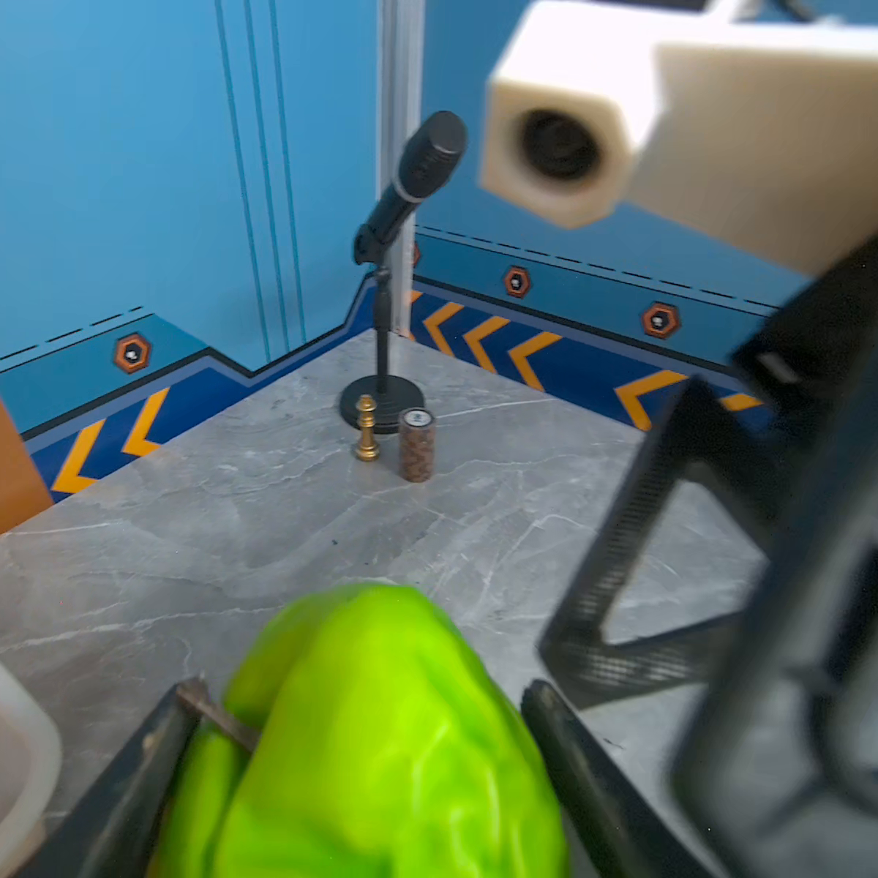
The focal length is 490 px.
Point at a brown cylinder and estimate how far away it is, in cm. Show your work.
Position in the image: (416, 418)
Endpoints: (417, 407), (417, 481)
Apparent size = 481 - 407 = 74 px
Actual size ≈ 7.9 cm
Depth = focal length * actual size / apparent size = 490 * 7.9 / 74 = 52.3 cm
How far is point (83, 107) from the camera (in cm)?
44.9
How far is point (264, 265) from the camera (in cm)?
66.7
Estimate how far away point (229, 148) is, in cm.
56.9
